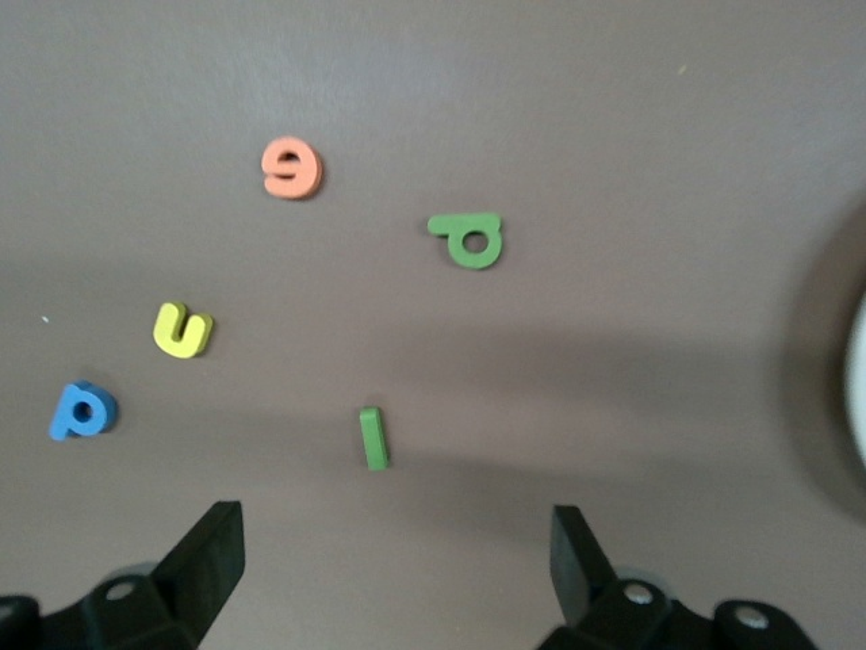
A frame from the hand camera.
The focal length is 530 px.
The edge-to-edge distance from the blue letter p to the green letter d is 18.2 centimeters.
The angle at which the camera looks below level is 78 deg.
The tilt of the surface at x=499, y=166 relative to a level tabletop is 0 deg.
